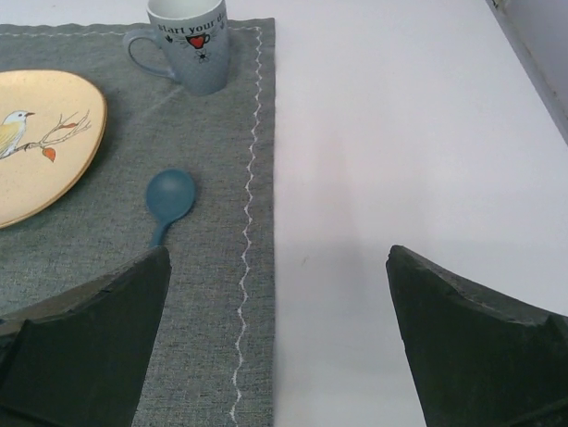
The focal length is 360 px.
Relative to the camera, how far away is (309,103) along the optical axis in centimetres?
36.7

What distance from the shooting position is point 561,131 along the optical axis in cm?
34.0

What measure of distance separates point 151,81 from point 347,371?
1.131 feet

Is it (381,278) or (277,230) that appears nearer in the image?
(381,278)

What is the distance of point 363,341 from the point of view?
0.24 meters

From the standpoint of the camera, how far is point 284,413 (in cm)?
21.3

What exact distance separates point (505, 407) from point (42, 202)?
313mm

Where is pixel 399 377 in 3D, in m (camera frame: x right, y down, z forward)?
(0.072, 0.102, 0.224)

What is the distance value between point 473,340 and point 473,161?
0.28 meters

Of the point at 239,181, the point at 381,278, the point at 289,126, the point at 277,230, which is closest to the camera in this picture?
the point at 381,278

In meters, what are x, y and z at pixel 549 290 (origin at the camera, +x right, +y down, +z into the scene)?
(0.187, 0.054, 0.253)

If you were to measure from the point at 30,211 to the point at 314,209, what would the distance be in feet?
0.70

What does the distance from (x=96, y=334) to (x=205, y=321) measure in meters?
0.16

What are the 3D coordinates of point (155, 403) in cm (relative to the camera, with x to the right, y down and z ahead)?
(-7.7, 11.4, 21.6)

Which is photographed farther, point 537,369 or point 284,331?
point 284,331

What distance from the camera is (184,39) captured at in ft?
1.02

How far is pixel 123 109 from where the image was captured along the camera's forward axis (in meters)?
0.36

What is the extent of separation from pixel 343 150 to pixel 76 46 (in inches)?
13.90

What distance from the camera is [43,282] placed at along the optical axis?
260 mm

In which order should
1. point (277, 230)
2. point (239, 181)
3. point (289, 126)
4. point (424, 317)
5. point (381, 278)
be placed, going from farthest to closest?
point (289, 126)
point (239, 181)
point (277, 230)
point (381, 278)
point (424, 317)

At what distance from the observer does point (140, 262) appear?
0.12 m

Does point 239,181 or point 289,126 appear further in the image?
point 289,126

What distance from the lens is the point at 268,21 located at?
1.487 ft
